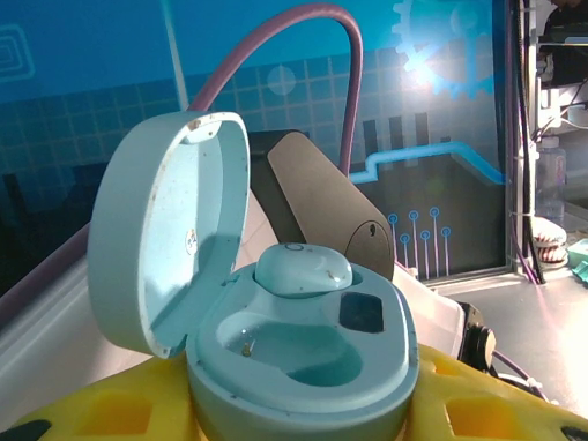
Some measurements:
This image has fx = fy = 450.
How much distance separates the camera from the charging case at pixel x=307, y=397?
Close to 6.8 centimetres.

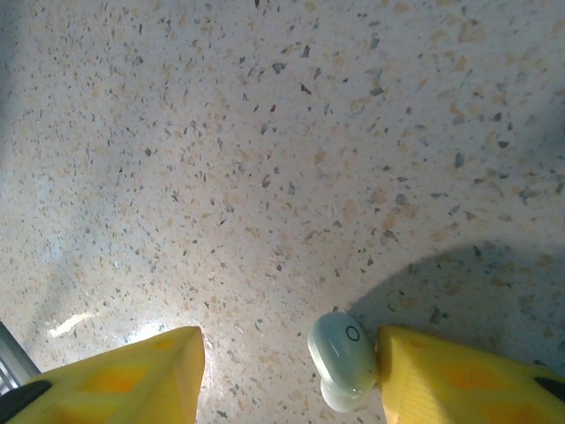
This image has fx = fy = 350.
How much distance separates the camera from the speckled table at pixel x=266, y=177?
Close to 11.0 centimetres.

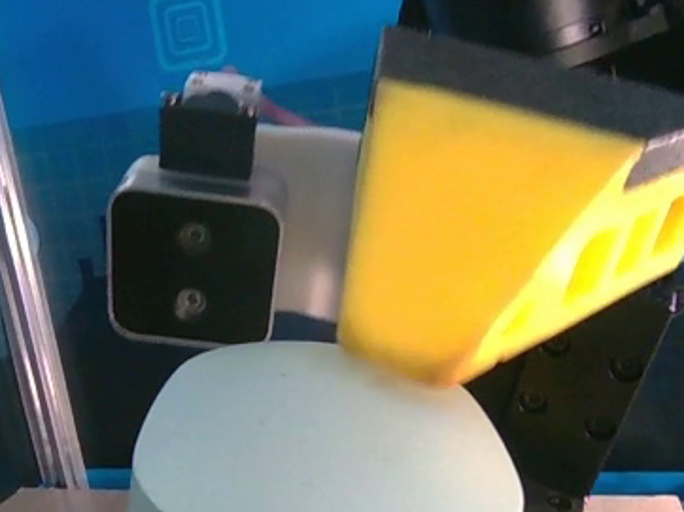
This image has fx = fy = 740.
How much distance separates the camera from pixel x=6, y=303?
Close to 82.2 centimetres.

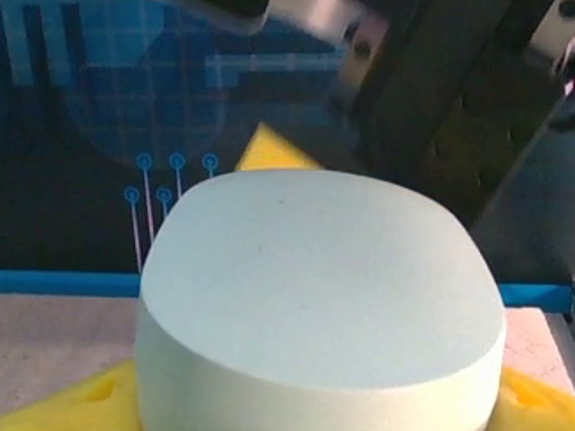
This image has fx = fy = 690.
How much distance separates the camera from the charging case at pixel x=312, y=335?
Close to 6.3 centimetres.

